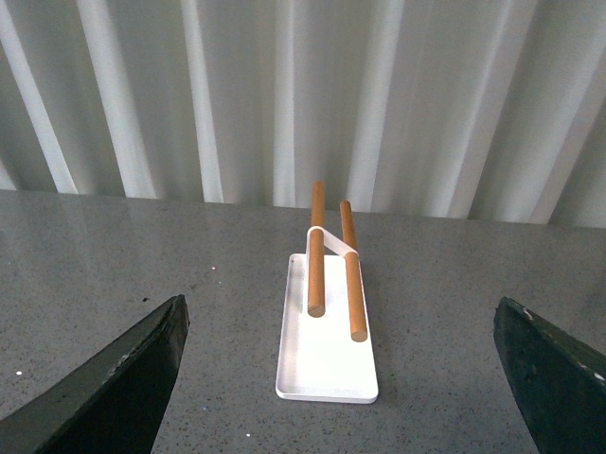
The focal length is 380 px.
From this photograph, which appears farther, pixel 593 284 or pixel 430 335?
pixel 593 284

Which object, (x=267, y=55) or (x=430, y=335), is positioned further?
(x=267, y=55)

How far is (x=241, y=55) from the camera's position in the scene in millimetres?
623

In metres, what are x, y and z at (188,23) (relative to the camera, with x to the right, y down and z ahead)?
(-0.173, -0.320, 0.570)

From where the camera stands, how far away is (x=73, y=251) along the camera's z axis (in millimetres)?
601

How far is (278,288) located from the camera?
1.778 ft

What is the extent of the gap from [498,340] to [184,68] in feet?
2.199

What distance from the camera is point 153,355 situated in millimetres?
81

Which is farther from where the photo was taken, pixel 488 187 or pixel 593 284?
pixel 488 187

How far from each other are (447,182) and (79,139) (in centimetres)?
70.8

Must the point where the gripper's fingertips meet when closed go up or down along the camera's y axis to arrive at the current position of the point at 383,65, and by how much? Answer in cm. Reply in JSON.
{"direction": "up", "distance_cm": 28.6}

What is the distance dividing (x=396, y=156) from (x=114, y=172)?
1.860 ft

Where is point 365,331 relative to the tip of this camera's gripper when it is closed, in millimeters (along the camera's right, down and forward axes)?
(46, 64, 225)

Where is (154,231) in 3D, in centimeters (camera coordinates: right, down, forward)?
(-25.9, -0.3, 66.1)

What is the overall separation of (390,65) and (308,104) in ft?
0.473

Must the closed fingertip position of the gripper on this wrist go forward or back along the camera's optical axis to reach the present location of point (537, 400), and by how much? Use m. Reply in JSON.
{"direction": "back", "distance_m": 0.018}

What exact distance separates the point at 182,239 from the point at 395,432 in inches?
17.41

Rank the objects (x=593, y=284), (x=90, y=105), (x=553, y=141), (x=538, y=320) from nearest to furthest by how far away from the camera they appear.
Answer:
1. (x=538, y=320)
2. (x=593, y=284)
3. (x=553, y=141)
4. (x=90, y=105)

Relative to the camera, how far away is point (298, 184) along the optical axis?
0.719 meters

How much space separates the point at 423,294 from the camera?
1.789ft

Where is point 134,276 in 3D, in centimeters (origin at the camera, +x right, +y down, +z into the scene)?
(-24.6, 6.4, 55.1)

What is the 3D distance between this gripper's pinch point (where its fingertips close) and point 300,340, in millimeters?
373

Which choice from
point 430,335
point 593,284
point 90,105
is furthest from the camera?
point 90,105

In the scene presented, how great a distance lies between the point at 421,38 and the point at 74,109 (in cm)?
62.2

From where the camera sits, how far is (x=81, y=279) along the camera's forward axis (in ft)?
1.781

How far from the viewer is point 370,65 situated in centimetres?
60.7

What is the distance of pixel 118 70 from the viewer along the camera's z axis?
24.33 inches
